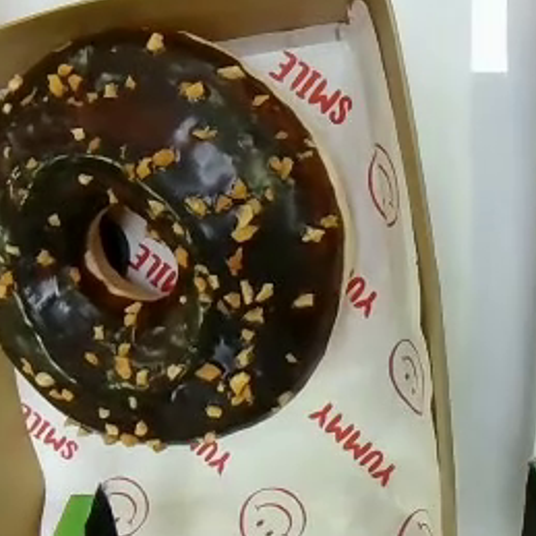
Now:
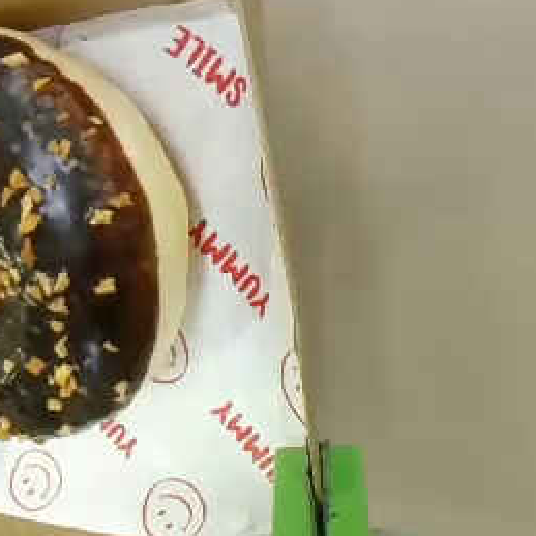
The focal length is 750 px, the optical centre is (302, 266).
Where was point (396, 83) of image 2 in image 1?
out of view
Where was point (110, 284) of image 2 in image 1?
moved
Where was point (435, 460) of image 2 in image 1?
out of view
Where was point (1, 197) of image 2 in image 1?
moved
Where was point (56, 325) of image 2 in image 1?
moved
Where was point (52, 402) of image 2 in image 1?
moved
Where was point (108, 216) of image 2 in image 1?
moved
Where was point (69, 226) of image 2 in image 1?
moved
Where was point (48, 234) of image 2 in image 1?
moved
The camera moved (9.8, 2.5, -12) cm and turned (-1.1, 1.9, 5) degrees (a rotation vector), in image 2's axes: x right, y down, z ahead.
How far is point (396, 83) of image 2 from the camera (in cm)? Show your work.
In image 1: out of view, so can't triangulate
Depth ≈ 27.0 cm
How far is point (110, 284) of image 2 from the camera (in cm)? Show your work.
In image 1: it moved, so can't triangulate
Depth ≈ 13.9 cm
